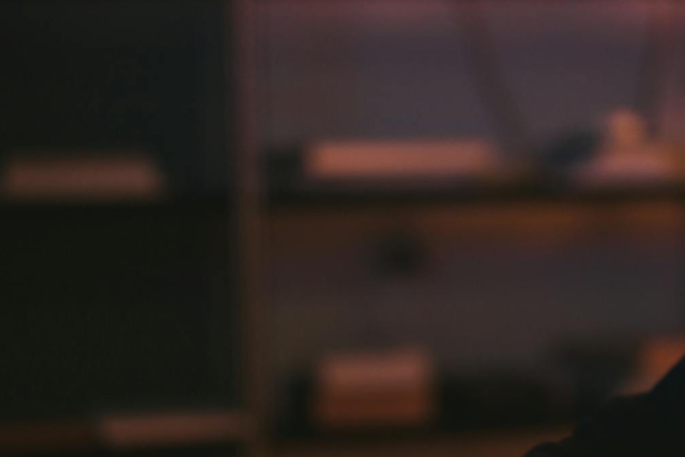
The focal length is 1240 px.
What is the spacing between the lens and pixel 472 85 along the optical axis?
3.01 m

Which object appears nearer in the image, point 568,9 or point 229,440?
point 229,440

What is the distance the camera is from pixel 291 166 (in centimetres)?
264

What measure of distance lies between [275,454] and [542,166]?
34.3 inches

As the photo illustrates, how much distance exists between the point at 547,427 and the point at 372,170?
0.67 m

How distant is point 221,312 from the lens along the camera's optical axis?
282cm

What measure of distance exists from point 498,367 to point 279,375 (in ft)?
1.74

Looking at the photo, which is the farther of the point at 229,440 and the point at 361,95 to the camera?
the point at 361,95

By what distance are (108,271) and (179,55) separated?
1.68 ft

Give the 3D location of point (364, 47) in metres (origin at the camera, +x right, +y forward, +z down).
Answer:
(0.05, 2.97, -0.43)

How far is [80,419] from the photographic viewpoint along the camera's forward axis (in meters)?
2.51

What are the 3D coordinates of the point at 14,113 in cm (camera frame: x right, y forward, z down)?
(-72, 278, -25)

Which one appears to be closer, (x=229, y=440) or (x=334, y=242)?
(x=229, y=440)

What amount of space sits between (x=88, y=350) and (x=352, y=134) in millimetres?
792

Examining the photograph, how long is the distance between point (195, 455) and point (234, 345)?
0.25 metres

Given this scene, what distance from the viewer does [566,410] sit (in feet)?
8.81

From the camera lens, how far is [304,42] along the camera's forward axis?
2946 mm

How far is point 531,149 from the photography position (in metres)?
3.01

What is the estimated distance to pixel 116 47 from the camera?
9.24 ft

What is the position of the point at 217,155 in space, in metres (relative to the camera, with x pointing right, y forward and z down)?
(-0.28, 2.83, -0.16)

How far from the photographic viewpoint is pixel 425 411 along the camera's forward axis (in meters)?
2.63
